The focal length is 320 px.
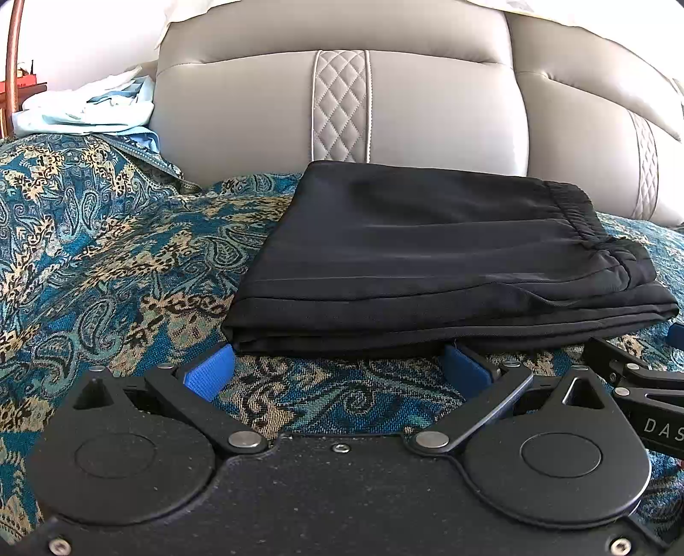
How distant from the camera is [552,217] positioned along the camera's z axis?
25.4cm

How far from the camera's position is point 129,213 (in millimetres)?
378

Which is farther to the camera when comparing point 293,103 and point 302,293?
point 293,103

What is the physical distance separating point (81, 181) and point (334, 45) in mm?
449

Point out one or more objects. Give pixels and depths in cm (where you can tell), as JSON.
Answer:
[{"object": "pants", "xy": [428, 257]}, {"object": "paisley throw", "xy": [107, 265], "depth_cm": 24.4}]

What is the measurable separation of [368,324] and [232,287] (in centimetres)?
10.2

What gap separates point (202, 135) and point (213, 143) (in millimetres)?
26

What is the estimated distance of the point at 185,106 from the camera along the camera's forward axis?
45.8 centimetres

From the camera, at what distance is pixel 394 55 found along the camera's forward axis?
1.433 ft

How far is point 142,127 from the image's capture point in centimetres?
45.3

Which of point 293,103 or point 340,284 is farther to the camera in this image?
point 293,103

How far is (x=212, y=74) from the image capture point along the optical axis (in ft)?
1.471

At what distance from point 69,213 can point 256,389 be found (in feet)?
1.145

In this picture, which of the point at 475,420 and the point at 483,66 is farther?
the point at 483,66

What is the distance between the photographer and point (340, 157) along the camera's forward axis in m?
0.462

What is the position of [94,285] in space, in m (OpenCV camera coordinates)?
(-0.210, 0.013, 0.212)

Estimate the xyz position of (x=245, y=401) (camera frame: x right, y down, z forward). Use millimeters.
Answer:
(-44, 61, 134)

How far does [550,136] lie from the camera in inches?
17.95
